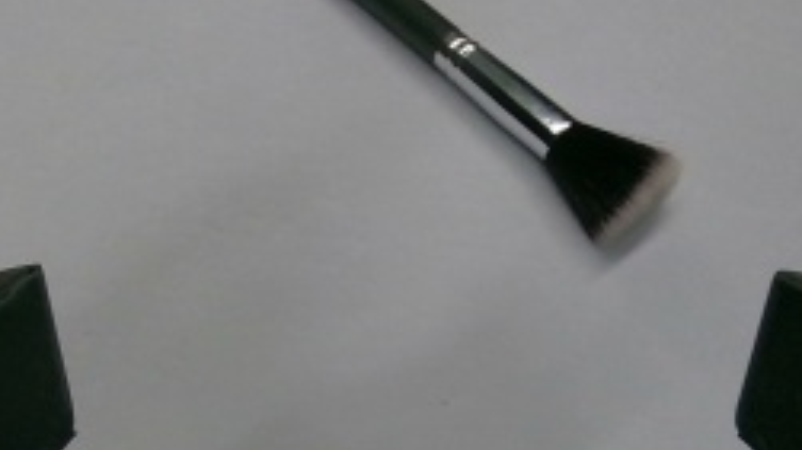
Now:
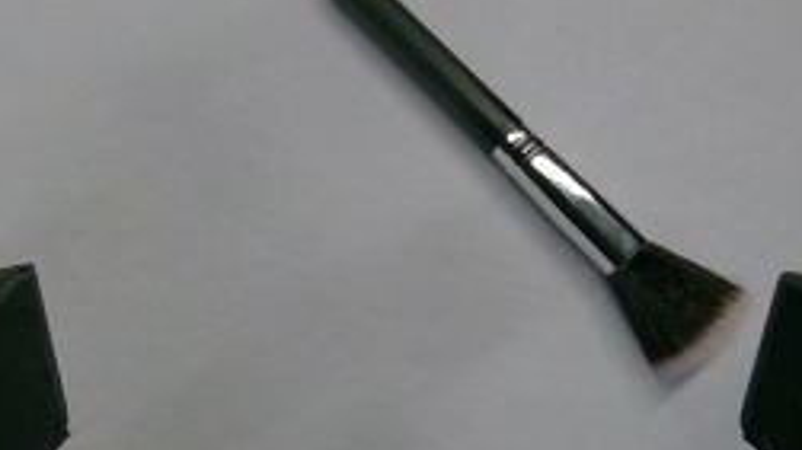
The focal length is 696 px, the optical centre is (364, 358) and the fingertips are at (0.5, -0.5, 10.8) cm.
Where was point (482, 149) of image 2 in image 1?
[425, 60]
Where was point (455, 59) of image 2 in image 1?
out of view
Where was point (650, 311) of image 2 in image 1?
[584, 184]
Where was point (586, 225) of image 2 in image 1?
[520, 111]
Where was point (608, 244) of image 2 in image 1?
[541, 126]
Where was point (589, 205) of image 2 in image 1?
[521, 93]
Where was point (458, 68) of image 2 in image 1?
out of view
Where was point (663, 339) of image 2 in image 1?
[596, 206]
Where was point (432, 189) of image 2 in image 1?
[386, 104]
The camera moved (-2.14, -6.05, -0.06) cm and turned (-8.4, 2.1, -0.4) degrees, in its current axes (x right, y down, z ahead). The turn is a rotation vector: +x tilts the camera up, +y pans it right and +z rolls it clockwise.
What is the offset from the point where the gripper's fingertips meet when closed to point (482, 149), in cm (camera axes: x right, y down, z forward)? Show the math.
In image 1: (425, 60)
Lens distortion: small
Corrected for the turn = (425, 60) rotated by (8.4, -2.1, 0.4) degrees = (406, -68)
Parallax in y = -68 − 149 = -217 px
Pixels from centre = -68 − 358 = -426 px
Depth = (focal length × move down − pixels from centre × move ahead) / parallax = (696 × (-6.05) − (-426) × (-0.06)) / (-217) = (-4210.8 − 25.56) / (-217) = -4236.36 / (-217) = 19.5 cm
Right of the camera = (x − centre x) × depth / focal length = (482 − 364) × 19.5 / 696 = 3.3 cm
Down from the camera = (y − centre y) × depth / focal length = (149 − 358) × 19.5 / 696 = -5.9 cm
From the fingertips = (right, down, depth) − fingertips = (3.3, -5.9, 19.5) − (0.5, -0.5, 10.8) = (2.8, -5.4, 8.7) cm
Is that point where the fingertips would close? no
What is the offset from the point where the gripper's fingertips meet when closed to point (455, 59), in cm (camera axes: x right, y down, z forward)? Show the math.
In image 1: out of view, so can't triangulate
Depth ≈ 19.1 cm
Right of the camera = (x − centre x) × depth / focal length = (455 − 364) × 19.1 / 696 = 2.5 cm
Down from the camera = (y − centre y) × depth / focal length = (59 − 358) × 19.1 / 696 = -8.2 cm
From the fingertips = (right, down, depth) − fingertips = (2.5, -8.2, 19.1) − (0.5, -0.5, 10.8) = (2.0, -7.7, 8.3) cm
Is that point where the fingertips would close? no
